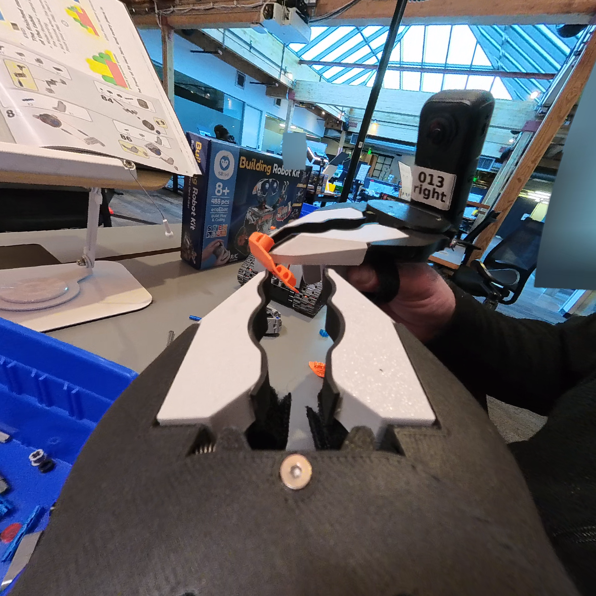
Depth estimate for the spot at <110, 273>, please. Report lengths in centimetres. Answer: 40.1
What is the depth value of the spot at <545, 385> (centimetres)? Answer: 28.3
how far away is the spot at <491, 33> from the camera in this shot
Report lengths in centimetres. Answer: 399.9
